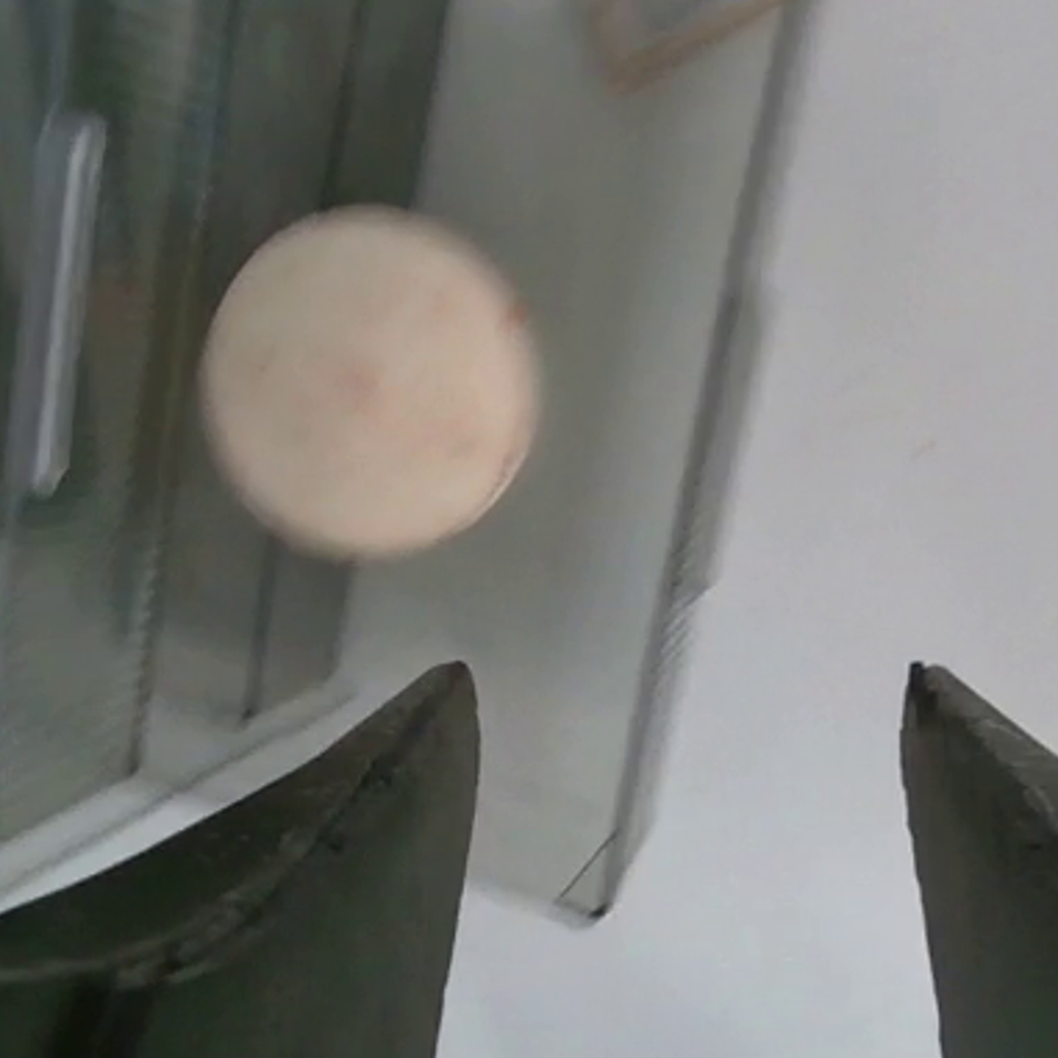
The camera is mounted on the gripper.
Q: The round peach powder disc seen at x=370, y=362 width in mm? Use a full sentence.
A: Side to side, the width of the round peach powder disc seen at x=370, y=362 is about 80 mm.
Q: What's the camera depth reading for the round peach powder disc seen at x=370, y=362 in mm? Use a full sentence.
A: The round peach powder disc seen at x=370, y=362 is at a depth of 300 mm.
